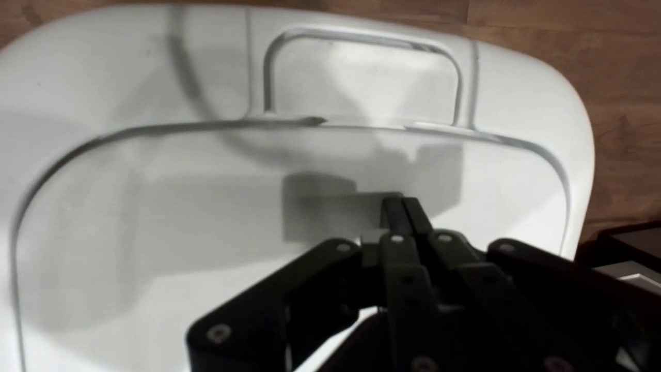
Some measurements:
Prompt: how about the small rounded panel, is it farther than 0.09 m from the camera
Answer yes or no.
Response: Yes.

Prompt: Find the depth of the surface at (472, 149). Reply in plain English.
Response: Roughly 0.186 m from the viewpoint.

